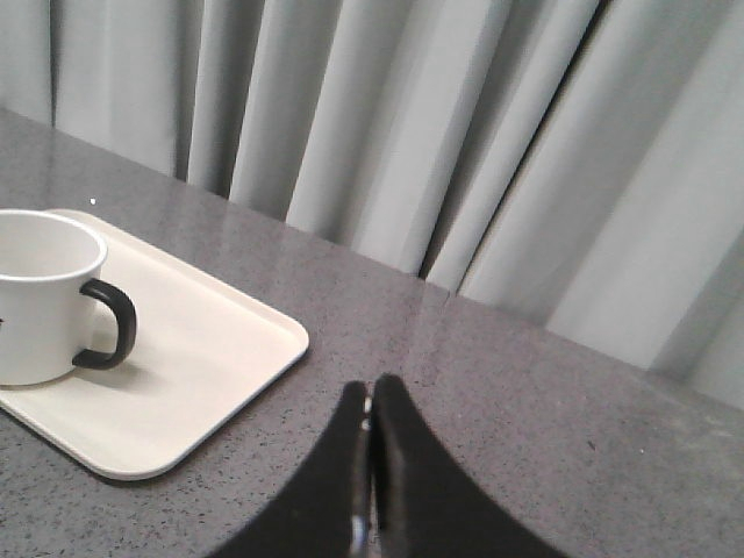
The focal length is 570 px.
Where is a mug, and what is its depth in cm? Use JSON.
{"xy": [41, 298], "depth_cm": 34.7}
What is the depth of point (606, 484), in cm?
46.6
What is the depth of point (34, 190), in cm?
62.7
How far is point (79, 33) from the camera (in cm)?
74.6
